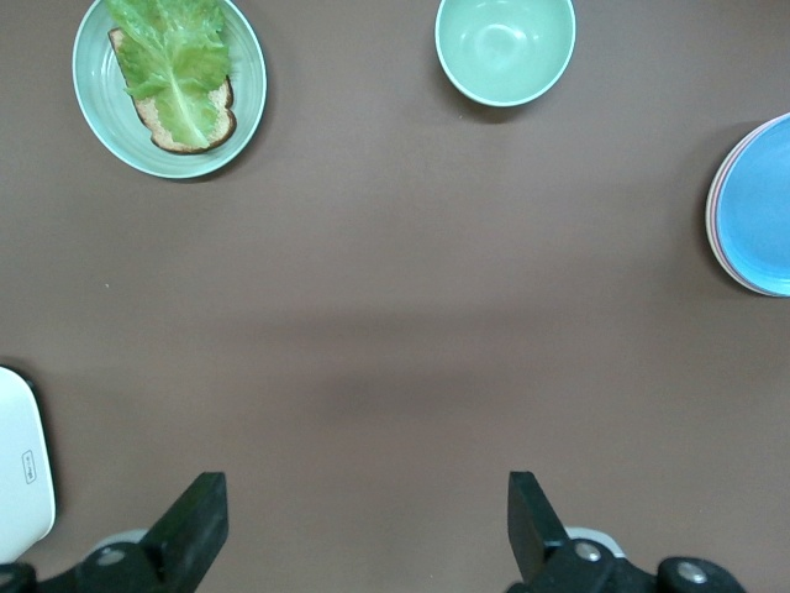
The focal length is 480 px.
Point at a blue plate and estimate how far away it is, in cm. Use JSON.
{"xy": [753, 213], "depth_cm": 52.6}
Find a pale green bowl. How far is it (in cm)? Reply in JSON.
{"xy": [506, 50], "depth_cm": 48.7}
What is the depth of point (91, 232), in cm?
54.1
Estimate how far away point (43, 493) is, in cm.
56.5
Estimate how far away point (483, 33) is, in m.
0.483
